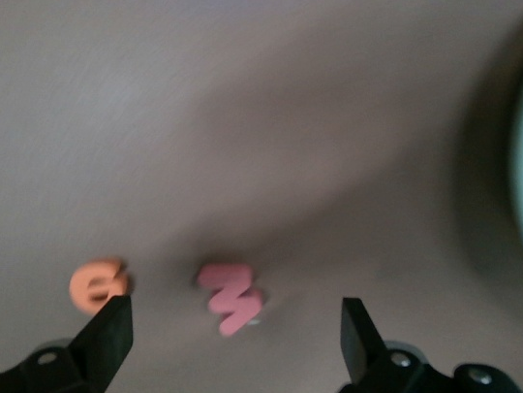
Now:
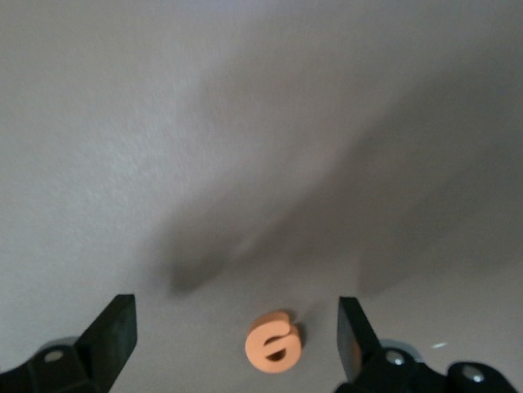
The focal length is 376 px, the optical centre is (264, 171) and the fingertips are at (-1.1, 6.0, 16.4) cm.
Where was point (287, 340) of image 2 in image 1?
[110, 284]
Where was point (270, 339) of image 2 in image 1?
[94, 279]
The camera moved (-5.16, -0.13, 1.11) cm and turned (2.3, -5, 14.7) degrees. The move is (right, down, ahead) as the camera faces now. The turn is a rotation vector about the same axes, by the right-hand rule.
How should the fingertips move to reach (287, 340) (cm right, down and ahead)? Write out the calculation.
Match in image 1: (110, 284)
Lens distortion: small
With the camera's turn undone = (110, 284) rotated by (-2.3, 5, -14.7) degrees = (180, 328)
Shift in x = 180 − 287 = -107 px
Pixels from centre = 180 − 264 = -84 px
Depth = (focal length × move right − pixels from centre × move ahead) ÷ shift = (376 × (-5.16) − (-84) × 1.11) ÷ (-107) = (-1940.16 − (-93.24)) ÷ (-107) = -1846.92 ÷ (-107) = 17.3 cm
Right of the camera = (x − centre x) × depth ÷ focal length = (287 − 264) × 17.3 ÷ 376 = 1.1 cm
Down from the camera = (y − centre y) × depth ÷ focal length = (340 − 171) × 17.3 ÷ 376 = 7.8 cm
From the fingertips = (right, down, depth) − fingertips = (1.1, 7.8, 17.3) − (-1.1, 6.0, 16.4) = (2.2, 1.8, 0.9) cm
Would closing now pinch that exact spot? no
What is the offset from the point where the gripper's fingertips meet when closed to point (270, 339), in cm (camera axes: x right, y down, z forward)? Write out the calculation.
Match in image 1: (94, 279)
Lens distortion: small
With the camera's turn undone = (94, 279) rotated by (-2.3, 5, -14.7) degrees = (163, 327)
Shift in x = 163 − 270 = -107 px
Pixels from centre = 163 − 264 = -101 px
Depth = (focal length × move right − pixels from centre × move ahead) ÷ shift = (376 × (-5.16) − (-101) × 1.11) ÷ (-107) = (-1940.16 − (-112.11)) ÷ (-107) = -1828.05 ÷ (-107) = 17.1 cm
Right of the camera = (x − centre x) × depth ÷ focal length = (270 − 264) × 17.1 ÷ 376 = 0.3 cm
Down from the camera = (y − centre y) × depth ÷ focal length = (339 − 171) × 17.1 ÷ 376 = 7.6 cm
From the fingertips = (right, down, depth) − fingertips = (0.3, 7.6, 17.1) − (-1.1, 6.0, 16.4) = (1.4, 1.6, 0.7) cm
Would closing now pinch that exact spot? maybe
